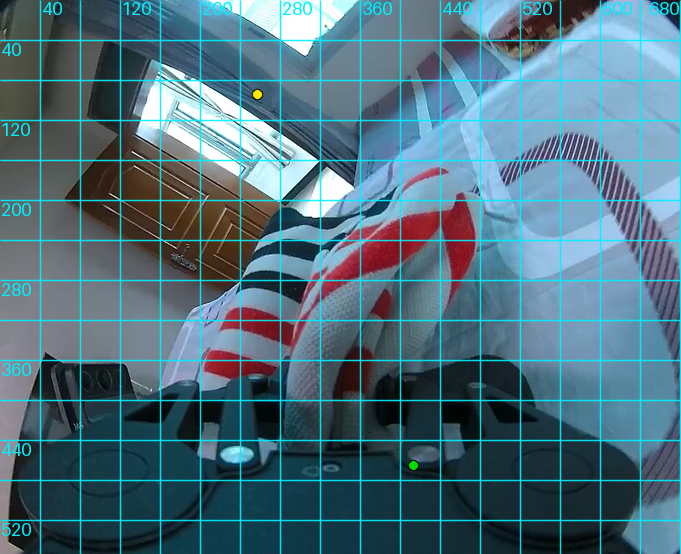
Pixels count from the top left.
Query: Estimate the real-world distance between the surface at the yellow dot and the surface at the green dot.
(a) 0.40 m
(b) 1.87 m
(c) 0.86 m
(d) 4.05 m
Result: b
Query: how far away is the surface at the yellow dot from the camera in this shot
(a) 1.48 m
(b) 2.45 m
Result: a
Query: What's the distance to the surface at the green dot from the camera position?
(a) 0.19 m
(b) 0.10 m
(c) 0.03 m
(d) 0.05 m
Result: d
